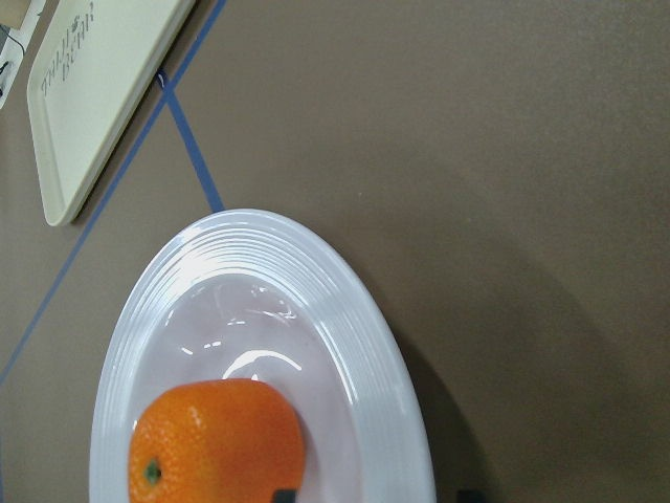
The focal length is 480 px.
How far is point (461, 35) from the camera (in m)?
0.20
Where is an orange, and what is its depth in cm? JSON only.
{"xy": [215, 440], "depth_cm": 17.0}
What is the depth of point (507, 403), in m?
0.16
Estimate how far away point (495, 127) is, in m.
0.18
